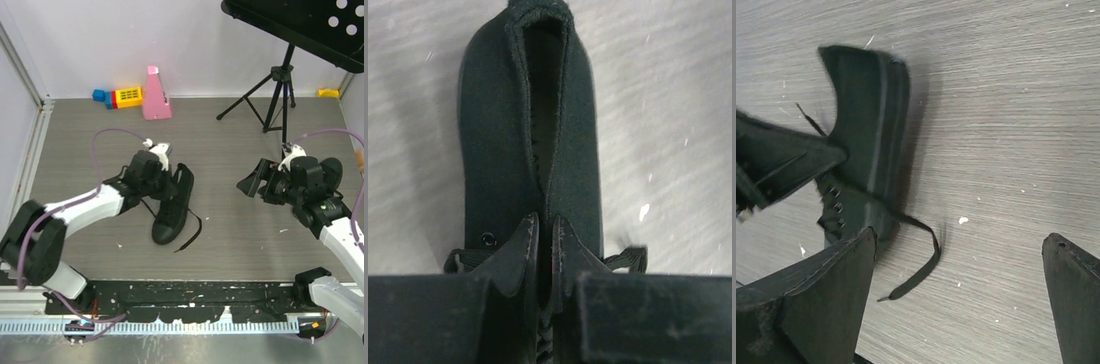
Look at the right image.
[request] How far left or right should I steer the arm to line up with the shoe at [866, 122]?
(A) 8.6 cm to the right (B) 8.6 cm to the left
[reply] B
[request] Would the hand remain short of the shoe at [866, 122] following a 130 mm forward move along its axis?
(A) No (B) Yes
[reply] B
